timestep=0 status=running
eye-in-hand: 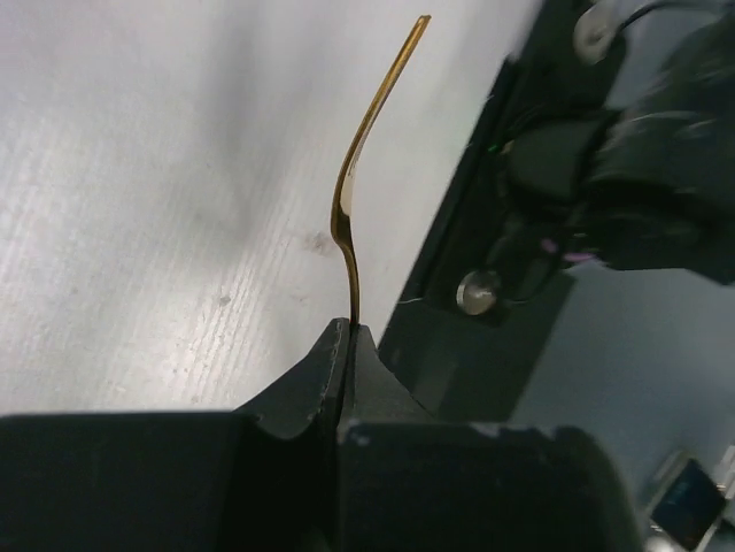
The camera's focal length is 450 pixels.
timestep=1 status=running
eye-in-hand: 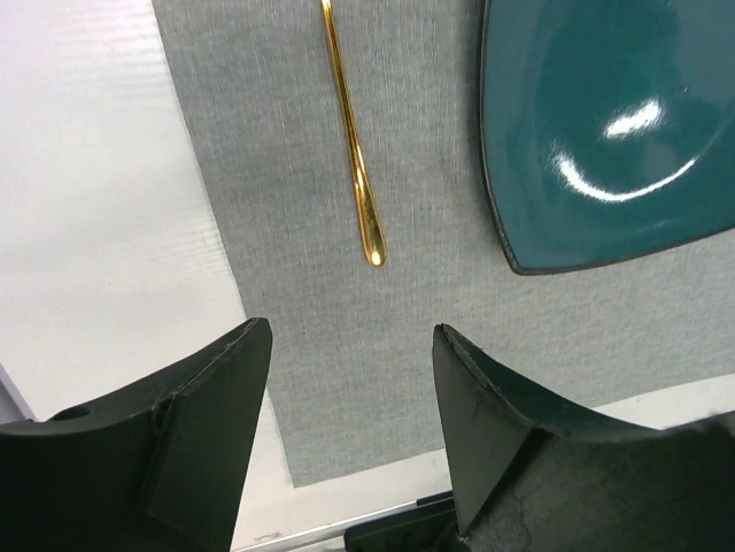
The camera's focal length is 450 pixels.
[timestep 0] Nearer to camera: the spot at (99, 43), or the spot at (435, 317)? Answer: The spot at (99, 43)
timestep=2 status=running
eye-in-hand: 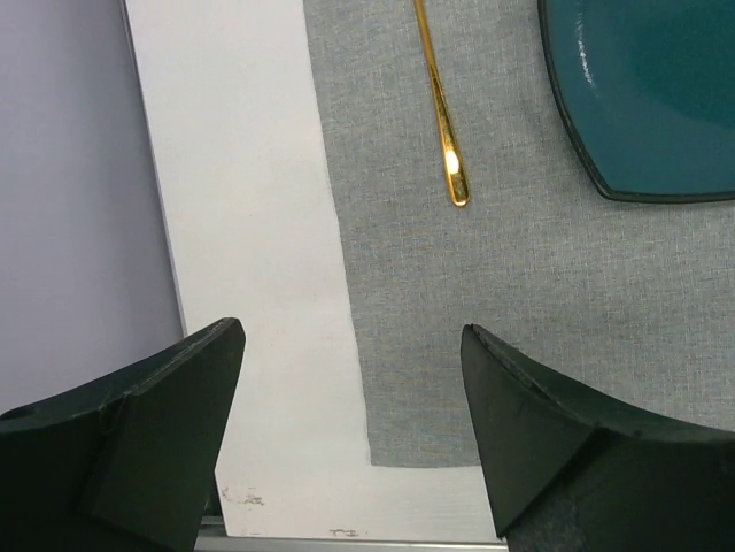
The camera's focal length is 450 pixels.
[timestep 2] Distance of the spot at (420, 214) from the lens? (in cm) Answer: About 27.1 cm
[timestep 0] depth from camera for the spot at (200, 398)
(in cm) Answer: About 23.7 cm
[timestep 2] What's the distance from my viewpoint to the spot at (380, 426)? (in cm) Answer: About 29.0 cm
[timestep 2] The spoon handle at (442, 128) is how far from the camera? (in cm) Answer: About 26.2 cm
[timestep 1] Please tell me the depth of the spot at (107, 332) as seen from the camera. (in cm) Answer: About 24.3 cm
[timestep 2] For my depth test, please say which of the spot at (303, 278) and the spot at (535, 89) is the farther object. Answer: The spot at (303, 278)
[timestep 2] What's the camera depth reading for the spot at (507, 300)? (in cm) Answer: About 26.0 cm
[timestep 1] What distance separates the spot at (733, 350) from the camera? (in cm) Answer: About 33.8 cm
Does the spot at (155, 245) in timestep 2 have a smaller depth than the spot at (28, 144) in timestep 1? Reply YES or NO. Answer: NO
